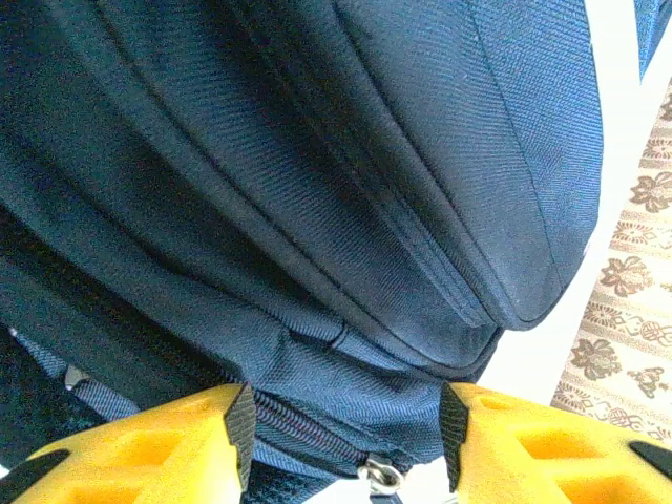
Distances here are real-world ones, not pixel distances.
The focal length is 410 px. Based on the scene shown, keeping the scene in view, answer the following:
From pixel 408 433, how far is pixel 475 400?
0.178 feet

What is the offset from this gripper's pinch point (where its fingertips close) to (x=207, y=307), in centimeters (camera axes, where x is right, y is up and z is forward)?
(-3.1, 2.2, -0.3)

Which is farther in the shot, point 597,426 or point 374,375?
point 374,375

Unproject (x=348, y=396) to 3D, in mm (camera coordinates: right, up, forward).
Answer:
(2, -38, 109)

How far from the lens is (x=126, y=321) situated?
9.2 cm

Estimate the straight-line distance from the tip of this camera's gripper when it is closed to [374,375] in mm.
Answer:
21

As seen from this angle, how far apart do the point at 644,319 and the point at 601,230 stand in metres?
0.175

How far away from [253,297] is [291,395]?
0.028m

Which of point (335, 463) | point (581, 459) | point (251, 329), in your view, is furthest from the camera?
point (335, 463)

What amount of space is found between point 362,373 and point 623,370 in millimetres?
682

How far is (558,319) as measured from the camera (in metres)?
0.537

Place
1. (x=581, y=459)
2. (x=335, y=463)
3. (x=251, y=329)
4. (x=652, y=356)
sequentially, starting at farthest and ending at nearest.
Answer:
(x=652, y=356)
(x=335, y=463)
(x=251, y=329)
(x=581, y=459)

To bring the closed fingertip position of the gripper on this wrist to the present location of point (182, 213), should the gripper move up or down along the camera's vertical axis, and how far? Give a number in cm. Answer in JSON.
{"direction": "up", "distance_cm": 4.3}

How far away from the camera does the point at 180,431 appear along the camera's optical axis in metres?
0.070

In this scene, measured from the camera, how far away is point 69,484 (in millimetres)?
56

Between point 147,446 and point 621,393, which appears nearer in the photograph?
point 147,446

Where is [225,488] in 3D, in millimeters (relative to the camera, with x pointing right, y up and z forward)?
(-21, -42, 73)

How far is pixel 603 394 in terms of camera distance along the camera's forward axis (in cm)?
63.2

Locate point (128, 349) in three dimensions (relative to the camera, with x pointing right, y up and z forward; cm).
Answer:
(-4.7, -2.1, 9.1)

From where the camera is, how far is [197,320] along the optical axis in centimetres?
9.0

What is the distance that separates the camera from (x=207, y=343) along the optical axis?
0.292 ft

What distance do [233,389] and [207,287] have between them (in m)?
0.023

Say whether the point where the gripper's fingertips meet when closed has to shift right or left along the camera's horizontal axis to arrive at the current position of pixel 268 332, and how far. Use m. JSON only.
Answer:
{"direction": "left", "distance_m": 0.019}

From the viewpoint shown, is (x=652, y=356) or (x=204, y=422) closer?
(x=204, y=422)

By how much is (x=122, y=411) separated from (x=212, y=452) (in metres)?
0.054

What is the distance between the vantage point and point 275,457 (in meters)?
0.113

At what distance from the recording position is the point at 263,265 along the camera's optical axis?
0.094 metres
